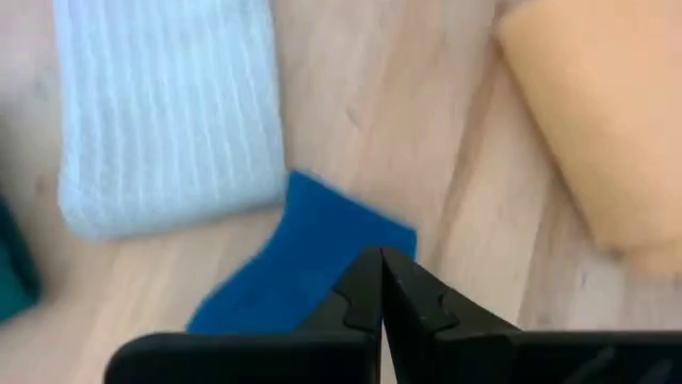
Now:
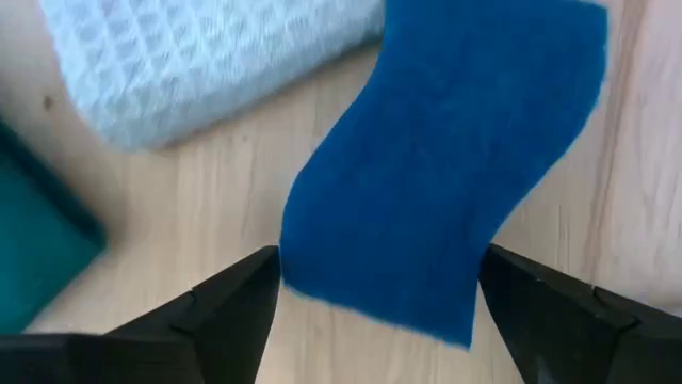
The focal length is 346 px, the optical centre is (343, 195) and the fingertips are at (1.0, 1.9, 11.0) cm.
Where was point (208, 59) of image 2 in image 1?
[161, 196]
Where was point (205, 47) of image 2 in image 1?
[161, 188]
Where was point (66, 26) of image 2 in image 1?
[73, 154]
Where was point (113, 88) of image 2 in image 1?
[89, 199]
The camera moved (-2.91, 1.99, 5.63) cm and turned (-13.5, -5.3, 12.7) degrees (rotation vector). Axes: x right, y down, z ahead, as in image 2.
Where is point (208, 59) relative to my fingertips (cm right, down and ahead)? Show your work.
Match in image 1: (161, 196)
Lens distortion: small
Without the rotation = (161, 196) rotated by (13.5, 5.3, -12.7) degrees = (193, 151)
Shift in y = 151 - 59 = 92 px
Pixels from centre = 151 - 195 = -44 px
Depth = (focal length * move down - pixels from centre * move ahead) / shift = (346 * 1.99 - (-44) * 5.63) / 92 = (688.54 - (-247.72)) / 92 = 936.26 / 92 = 10.2 cm
Right of the camera = (x - centre x) * depth / focal length = (208 - 343) * 10.2 / 346 = -4.0 cm
Down from the camera = (y - centre y) * depth / focal length = (59 - 195) * 10.2 / 346 = -4.0 cm
Offset = (right, down, depth) - fingertips = (-4.0, -4.0, 10.2) - (1.0, 1.9, 11.0) = (-5.0, -5.9, -0.8) cm
Between the fingers? no
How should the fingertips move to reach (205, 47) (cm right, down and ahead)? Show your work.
Match in image 1: (161, 188)
Lens distortion: small
Without the rotation = (161, 188) rotated by (13.5, 5.3, -12.7) degrees = (191, 144)
Shift in y = 144 - 47 = 97 px
Pixels from centre = 144 - 195 = -51 px
Depth = (focal length * move down - pixels from centre * move ahead) / shift = (346 * 1.99 - (-51) * 5.63) / 97 = (688.54 - (-287.13)) / 97 = 975.67 / 97 = 10.1 cm
Right of the camera = (x - centre x) * depth / focal length = (205 - 343) * 10.1 / 346 = -4.0 cm
Down from the camera = (y - centre y) * depth / focal length = (47 - 195) * 10.1 / 346 = -4.3 cm
Offset = (right, down, depth) - fingertips = (-4.0, -4.3, 10.1) - (1.0, 1.9, 11.0) = (-5.0, -6.2, -0.9) cm
Between the fingers? no
